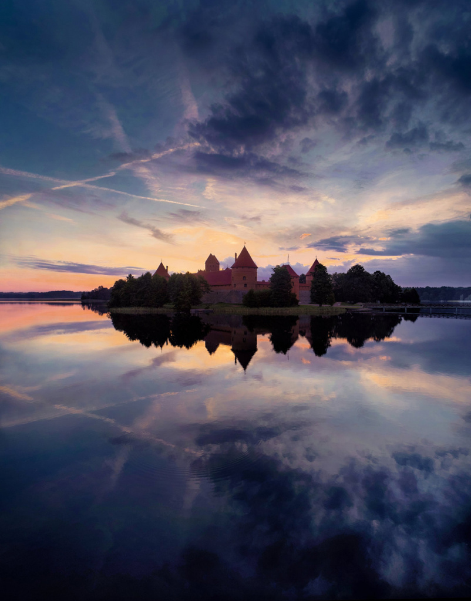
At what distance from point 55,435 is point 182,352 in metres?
14.8

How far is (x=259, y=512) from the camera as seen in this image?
618 centimetres

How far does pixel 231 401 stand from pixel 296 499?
669cm

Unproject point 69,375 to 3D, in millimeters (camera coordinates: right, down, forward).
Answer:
(-9388, 4255, 16984)

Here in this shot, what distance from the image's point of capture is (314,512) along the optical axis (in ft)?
20.3

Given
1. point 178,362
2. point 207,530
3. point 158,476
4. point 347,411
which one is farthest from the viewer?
point 178,362

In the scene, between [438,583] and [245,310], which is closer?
[438,583]

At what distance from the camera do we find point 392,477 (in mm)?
7406

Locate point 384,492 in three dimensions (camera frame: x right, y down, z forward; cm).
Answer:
(339, 435, 683)

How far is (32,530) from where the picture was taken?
5.68m

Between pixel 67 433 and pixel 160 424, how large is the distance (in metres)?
2.93

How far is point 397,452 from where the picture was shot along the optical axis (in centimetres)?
868

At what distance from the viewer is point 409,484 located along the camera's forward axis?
718 centimetres

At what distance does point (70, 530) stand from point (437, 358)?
24.8 meters

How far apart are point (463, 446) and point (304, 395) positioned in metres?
5.99

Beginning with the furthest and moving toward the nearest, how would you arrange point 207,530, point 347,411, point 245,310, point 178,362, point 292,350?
1. point 245,310
2. point 292,350
3. point 178,362
4. point 347,411
5. point 207,530

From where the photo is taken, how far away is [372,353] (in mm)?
24594

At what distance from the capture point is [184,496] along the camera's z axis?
6605mm

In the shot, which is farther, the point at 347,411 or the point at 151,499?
the point at 347,411

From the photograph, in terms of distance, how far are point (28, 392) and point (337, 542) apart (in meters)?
14.5

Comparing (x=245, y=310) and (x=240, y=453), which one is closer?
(x=240, y=453)

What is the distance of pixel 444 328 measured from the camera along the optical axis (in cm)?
4403

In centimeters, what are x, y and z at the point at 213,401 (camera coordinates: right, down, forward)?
(-95, 436, 1295)
